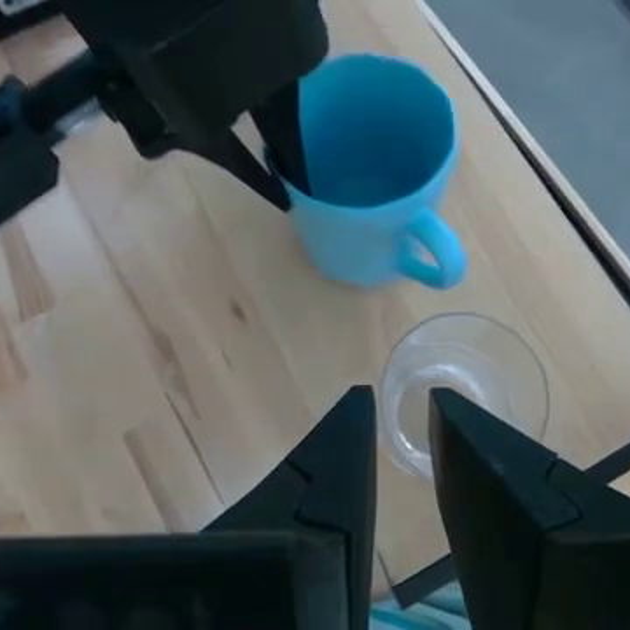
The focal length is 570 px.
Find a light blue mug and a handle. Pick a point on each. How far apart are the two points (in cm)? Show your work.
Light blue mug: pixel (377, 116), depth ≈ 28.6 cm
Handle: pixel (440, 273), depth ≈ 26.2 cm
Difference across the image ≈ 8.6 cm
Depth difference = 28.6 - 26.2 = 2.4 cm
Straight-line distance = √(difference across the image² + depth difference²) = √(8.6² + 2.4²) = 8.9 cm
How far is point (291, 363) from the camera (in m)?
0.326
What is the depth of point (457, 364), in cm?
32.6
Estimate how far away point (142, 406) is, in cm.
46.1
